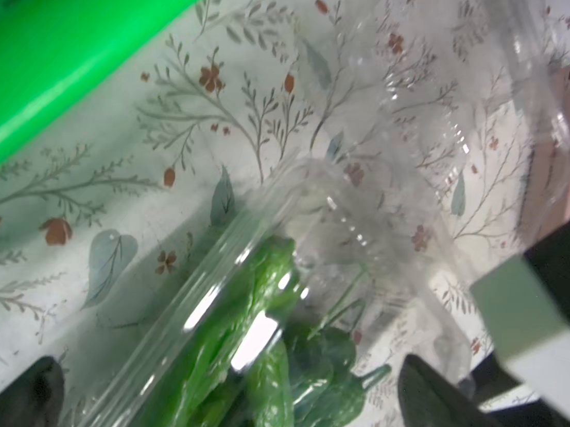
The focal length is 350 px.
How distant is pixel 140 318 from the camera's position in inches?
6.06

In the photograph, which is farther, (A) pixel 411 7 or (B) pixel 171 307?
(A) pixel 411 7

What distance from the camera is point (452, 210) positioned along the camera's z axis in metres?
0.28

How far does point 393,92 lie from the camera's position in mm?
238

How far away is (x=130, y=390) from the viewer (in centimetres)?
15.5

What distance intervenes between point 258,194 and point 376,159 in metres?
0.09

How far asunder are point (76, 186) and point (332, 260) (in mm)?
147

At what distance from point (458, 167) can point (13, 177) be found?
0.934 feet

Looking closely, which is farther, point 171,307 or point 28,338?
point 171,307

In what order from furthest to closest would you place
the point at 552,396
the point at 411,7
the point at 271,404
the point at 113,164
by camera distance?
1. the point at 411,7
2. the point at 271,404
3. the point at 113,164
4. the point at 552,396

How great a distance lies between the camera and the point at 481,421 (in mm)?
81

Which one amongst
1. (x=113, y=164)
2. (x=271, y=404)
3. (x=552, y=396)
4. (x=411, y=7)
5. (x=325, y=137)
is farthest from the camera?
(x=411, y=7)

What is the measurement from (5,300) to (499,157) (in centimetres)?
34.9

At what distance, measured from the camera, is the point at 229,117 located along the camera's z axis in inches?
6.73

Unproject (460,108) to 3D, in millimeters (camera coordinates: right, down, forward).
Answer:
(128, -75, 281)

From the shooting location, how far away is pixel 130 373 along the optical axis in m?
0.15

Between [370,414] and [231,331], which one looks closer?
[231,331]

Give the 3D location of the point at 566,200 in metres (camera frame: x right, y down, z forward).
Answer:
(0.217, -0.013, 0.316)

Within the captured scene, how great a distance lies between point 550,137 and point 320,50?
0.801 feet

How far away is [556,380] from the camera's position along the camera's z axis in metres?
0.11

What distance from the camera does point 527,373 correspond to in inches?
4.38

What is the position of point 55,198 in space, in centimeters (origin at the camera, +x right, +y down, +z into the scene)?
(-9.4, -0.5, 12.9)

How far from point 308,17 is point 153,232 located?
0.464 feet
